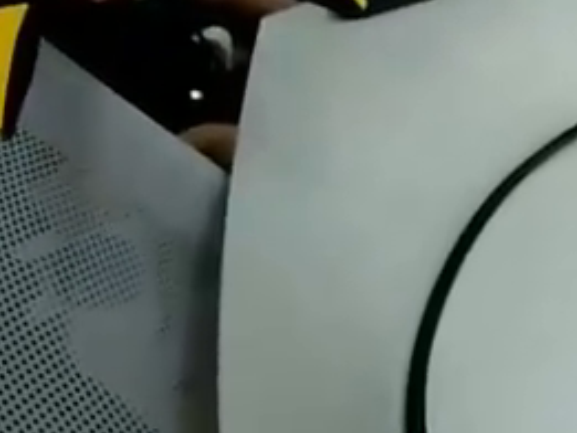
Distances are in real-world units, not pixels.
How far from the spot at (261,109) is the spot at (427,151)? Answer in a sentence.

The distance separating the spot at (427,151) and the spot at (261,109) is roughly 0.137 meters.

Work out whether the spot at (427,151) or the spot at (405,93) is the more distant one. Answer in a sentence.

In this photo, of the spot at (427,151) and the spot at (405,93), the more distant one is the spot at (405,93).

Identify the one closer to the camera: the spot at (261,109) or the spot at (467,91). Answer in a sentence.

Comparing the spot at (261,109) and the spot at (467,91), the smaller distance from the camera belongs to the spot at (467,91).

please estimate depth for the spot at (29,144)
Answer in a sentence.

As far as I can tell, the spot at (29,144) is 0.199 meters from the camera.

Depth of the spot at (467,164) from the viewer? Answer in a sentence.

Measured from the camera, the spot at (467,164) is 0.206 meters away.

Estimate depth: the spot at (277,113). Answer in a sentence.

The z-distance from the camera to the spot at (277,113) is 0.306 meters.

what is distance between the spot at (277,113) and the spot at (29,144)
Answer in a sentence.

The spot at (29,144) lies at a distance from the spot at (277,113) of about 0.161 meters.

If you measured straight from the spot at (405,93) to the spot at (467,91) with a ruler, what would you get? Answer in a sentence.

The direct distance between the spot at (405,93) and the spot at (467,91) works out to 0.037 meters.

